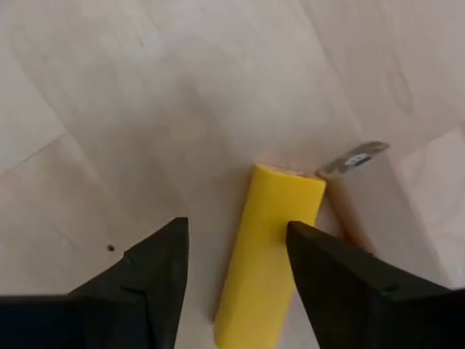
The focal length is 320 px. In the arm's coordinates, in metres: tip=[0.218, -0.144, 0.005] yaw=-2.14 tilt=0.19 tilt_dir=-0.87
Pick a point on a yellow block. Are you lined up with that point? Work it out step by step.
Yellow block: pixel (270, 241)
Spot straight below the gripper: (235, 221)
Error right in the image ≈ 0.012 m
Error up in the image ≈ -0.005 m
Image right, in the arm's axes = (cos(yaw), sin(yaw)) = (cos(-2.14), sin(-2.14)) = (-0.539, -0.842)
Image up, in the arm's axes = (-sin(yaw), cos(yaw)) = (0.842, -0.539)
Move = error right · image right + error up · image up = 0.012 · (-0.539, -0.842) + (-0.005) · (0.842, -0.539) = (-0.011, -0.007) m
New position = tip + move = (0.218, -0.144) + (-0.011, -0.007) = (0.207, -0.151) m
Distance to move = √((-0.011)² + (-0.007)²) = 0.013 m
Lined up (within 0.02 m)? 0.013 < 0.02, so yes
